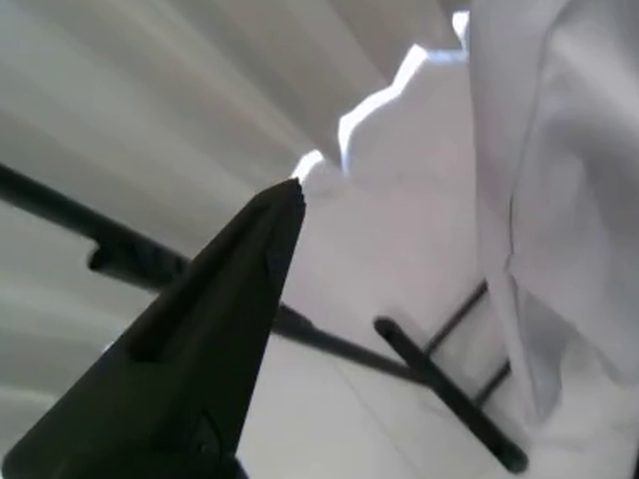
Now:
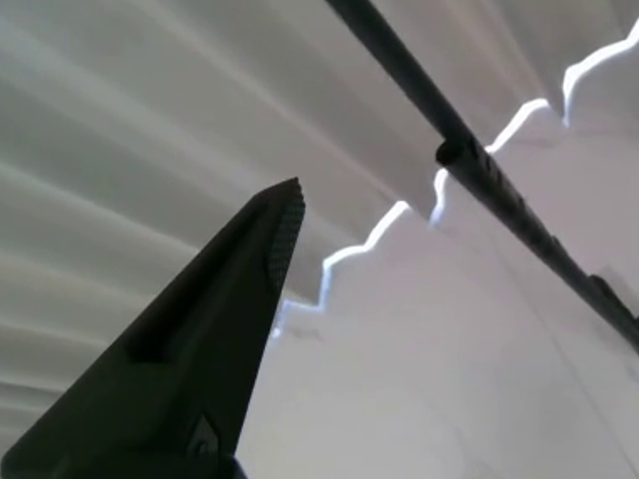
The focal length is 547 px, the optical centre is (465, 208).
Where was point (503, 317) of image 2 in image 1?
[302, 374]
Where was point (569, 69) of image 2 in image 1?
[342, 119]
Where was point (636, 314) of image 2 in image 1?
[421, 346]
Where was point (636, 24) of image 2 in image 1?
[398, 72]
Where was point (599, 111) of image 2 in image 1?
[374, 156]
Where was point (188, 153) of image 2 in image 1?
out of view
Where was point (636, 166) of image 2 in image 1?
[411, 205]
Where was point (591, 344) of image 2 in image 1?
[385, 384]
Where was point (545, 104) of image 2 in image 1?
[322, 158]
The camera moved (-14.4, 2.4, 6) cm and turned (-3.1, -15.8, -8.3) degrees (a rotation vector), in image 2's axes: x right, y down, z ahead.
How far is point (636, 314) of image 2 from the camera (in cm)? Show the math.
Same point in image 1: (421, 346)
Lens distortion: small
Without the rotation = (421, 346) rotated by (3.1, 15.8, 8.3) degrees = (555, 319)
Parallax in x = 555 − 636 = -81 px
Pixels from centre = 555 − 465 = 90 px
Depth = (focal length × move right − pixels from centre × move ahead) / parallax = (547 × (-14.4) − 90 × 6) / (-81) = (-7876.8 − 540) / (-81) = -8416.8 / (-81) = 103.9 cm
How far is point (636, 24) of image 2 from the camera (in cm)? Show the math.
Same point in image 1: (398, 72)
Lens distortion: small
Without the rotation = (398, 72) rotated by (3.1, 15.8, 8.3) degrees = (573, 41)
Parallax in x = 573 − 636 = -63 px
Pixels from centre = 573 − 465 = 108 px
Depth = (focal length × move right − pixels from centre × move ahead) / parallax = (547 × (-14.4) − 108 × 6) / (-63) = (-7876.8 − 648) / (-63) = -8524.8 / (-63) = 135.3 cm
